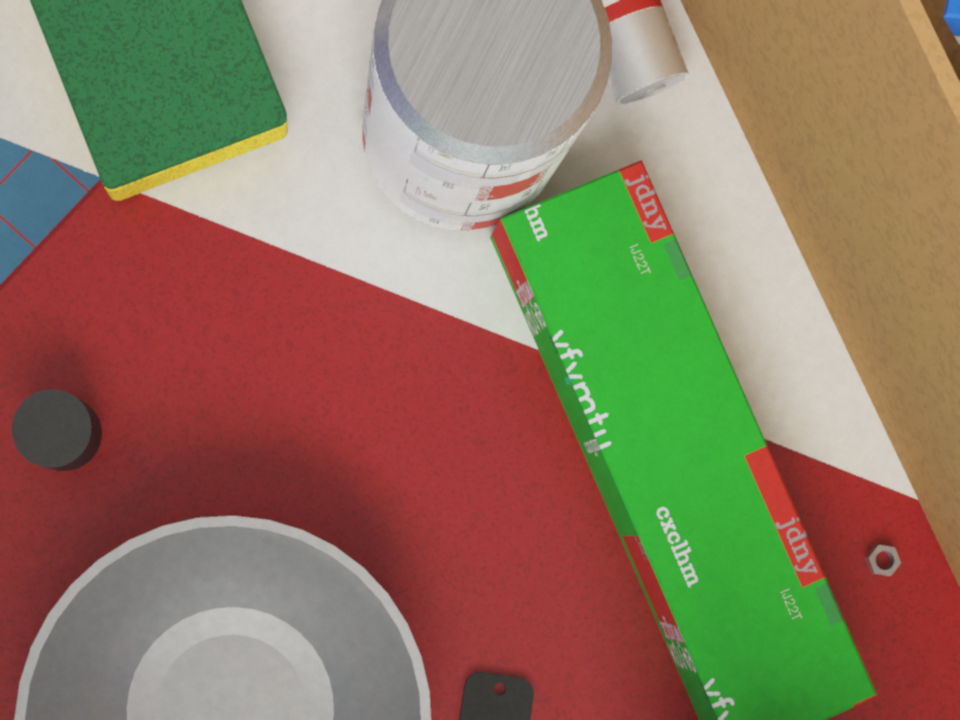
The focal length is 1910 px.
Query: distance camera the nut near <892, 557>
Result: Approx. 63.9 centimeters
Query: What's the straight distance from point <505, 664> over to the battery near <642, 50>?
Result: Approx. 20.6 centimeters
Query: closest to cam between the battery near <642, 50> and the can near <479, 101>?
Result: The can
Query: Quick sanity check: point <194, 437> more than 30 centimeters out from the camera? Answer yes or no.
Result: Yes
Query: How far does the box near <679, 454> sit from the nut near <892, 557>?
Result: Approx. 9.3 centimeters
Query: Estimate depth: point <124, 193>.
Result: Approx. 61.9 centimeters
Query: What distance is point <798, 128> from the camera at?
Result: Approx. 59.5 centimeters
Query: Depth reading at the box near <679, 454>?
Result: Approx. 59.8 centimeters
